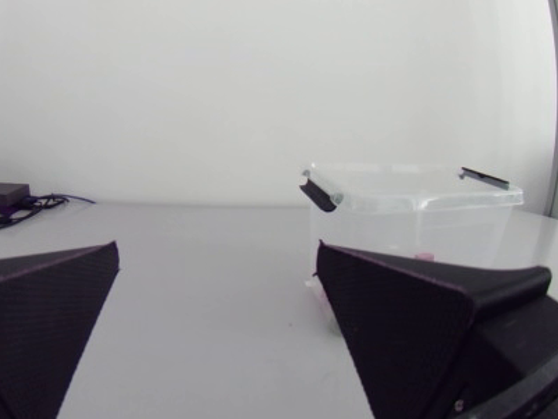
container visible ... true
